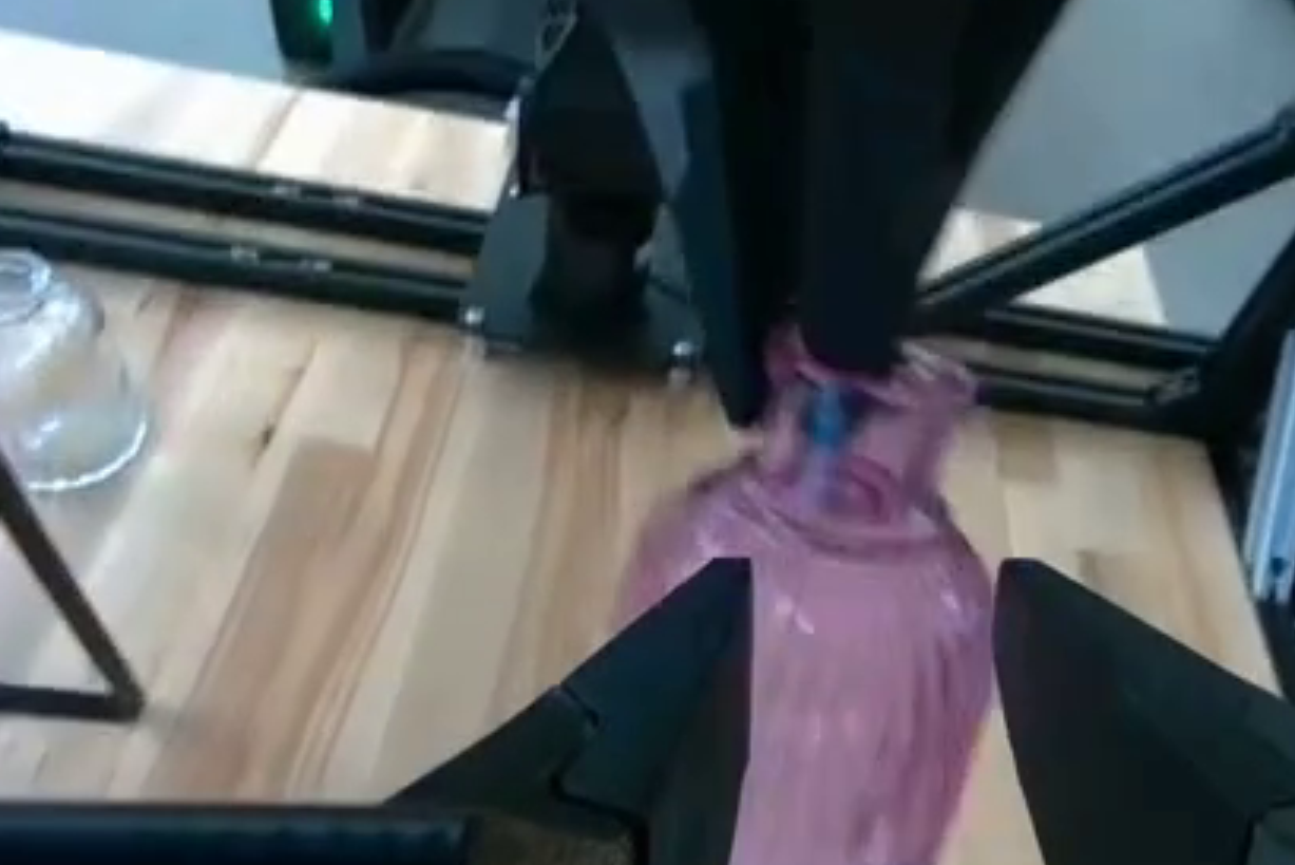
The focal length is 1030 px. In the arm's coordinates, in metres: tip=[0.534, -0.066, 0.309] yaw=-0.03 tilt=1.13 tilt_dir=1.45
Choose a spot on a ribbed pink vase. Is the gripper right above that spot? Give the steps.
Ribbed pink vase: at (869, 571)
Going straight down, the gripper lands at: (801, 812)
Offset right in the image ≈ 0.004 m
Offset up in the image ≈ 0.023 m
Image right, in the arm's axes = (cos(yaw), sin(yaw)) = (cos(-0.03), sin(-0.03)) = (1.000, -0.030)
Image up, in the arm's axes = (-sin(yaw), cos(yaw)) = (0.030, 1.000)
Move = offset right · image right + offset up · image up = 0.004 · (1.000, -0.030) + 0.023 · (0.030, 1.000) = (0.005, 0.023) m
Goal = tip + move = (0.534, -0.066) + (0.005, 0.023) = (0.539, -0.043) m
Length of the move = √(0.005² + 0.023²) = 0.024 m
Lined up (within 0.02 m)? 0.024 ≥ 0.02, so no
